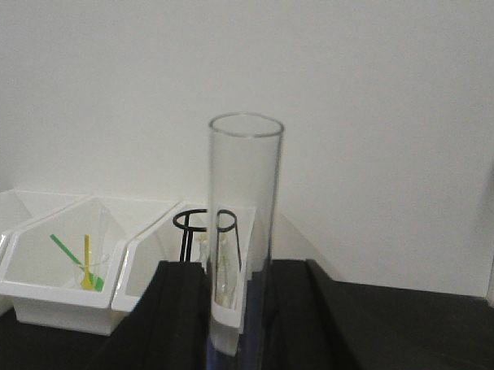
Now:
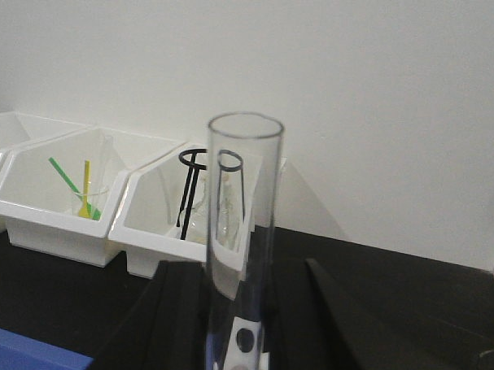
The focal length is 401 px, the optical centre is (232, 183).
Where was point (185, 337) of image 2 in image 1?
on the gripper
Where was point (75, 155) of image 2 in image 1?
[74, 227]
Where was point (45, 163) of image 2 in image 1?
[47, 239]
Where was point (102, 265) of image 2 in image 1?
[108, 334]
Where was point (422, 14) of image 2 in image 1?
[381, 67]
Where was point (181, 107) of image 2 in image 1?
[171, 170]
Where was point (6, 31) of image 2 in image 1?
[3, 117]
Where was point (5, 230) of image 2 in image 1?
[12, 309]
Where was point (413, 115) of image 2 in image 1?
[386, 157]
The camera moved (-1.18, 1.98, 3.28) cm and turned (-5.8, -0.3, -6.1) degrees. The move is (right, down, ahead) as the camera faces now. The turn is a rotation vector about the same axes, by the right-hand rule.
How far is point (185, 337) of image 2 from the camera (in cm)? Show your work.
Same point in image 1: it moves with the camera, so can't triangulate
Estimated depth ≈ 7.8 cm
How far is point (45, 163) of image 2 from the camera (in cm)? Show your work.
Same point in image 1: (47, 239)
Lens distortion: small
With the camera's turn undone = (47, 239) rotated by (5.8, 0.3, 6.1) degrees = (48, 178)
Shift in y = 178 - 163 = 15 px
Pixels from centre = 178 - 183 = -5 px
Depth = (focal length × move down - pixels from centre × move ahead) / shift = (401 × 1.98 - (-5) × 3.28) / 15 = (793.98 - (-16.4)) / 15 = 810.38 / 15 = 54.0 cm
